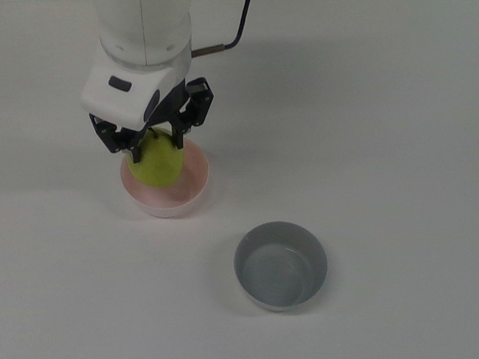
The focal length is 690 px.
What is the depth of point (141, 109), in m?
0.637
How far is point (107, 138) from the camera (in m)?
0.770
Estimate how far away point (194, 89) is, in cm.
77.1
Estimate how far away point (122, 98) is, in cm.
63.8
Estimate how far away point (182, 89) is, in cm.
71.9
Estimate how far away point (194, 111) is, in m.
0.817
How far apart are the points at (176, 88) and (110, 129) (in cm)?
10.2
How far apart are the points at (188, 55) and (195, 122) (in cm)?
15.2
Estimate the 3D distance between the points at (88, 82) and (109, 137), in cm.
13.1
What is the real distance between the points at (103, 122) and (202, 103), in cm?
11.5
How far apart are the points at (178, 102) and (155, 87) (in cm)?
8.8
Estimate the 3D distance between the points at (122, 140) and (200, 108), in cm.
9.9
